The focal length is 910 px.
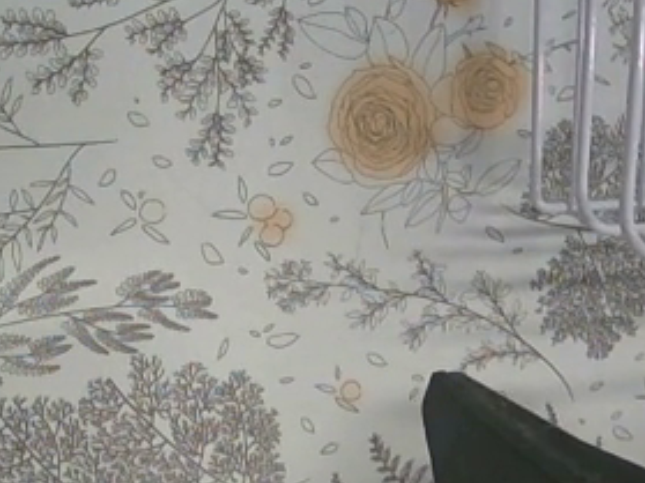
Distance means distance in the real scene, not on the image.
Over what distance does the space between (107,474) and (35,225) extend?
8.5 cm

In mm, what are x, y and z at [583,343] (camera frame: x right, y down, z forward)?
(97, 39, 357)

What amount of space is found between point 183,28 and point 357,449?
15.6cm

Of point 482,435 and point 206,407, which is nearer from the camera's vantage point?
point 482,435

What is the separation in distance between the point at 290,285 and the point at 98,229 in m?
0.068

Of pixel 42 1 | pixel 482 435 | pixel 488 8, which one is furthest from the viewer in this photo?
pixel 488 8

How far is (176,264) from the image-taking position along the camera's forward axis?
291 mm

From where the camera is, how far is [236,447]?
30.5cm

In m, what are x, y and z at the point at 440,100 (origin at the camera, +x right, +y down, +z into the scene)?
(0.040, -0.048, 0.324)

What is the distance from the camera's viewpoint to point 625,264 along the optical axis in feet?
1.184

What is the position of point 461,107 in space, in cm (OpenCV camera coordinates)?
(4.7, -4.6, 32.8)

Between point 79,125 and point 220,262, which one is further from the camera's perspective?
point 220,262

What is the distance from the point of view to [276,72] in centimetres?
30.0

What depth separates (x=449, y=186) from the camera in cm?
32.8

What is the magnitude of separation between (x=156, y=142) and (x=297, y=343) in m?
0.083

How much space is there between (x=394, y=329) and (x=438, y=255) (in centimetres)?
3.0

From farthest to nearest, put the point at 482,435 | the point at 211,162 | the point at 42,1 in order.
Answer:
the point at 211,162
the point at 42,1
the point at 482,435

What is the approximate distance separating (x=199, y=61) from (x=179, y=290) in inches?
2.90

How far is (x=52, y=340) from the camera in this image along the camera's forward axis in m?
0.277

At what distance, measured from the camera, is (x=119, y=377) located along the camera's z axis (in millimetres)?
287

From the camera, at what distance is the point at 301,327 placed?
1.018 ft

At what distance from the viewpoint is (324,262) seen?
0.312 metres

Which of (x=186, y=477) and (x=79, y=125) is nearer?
(x=79, y=125)
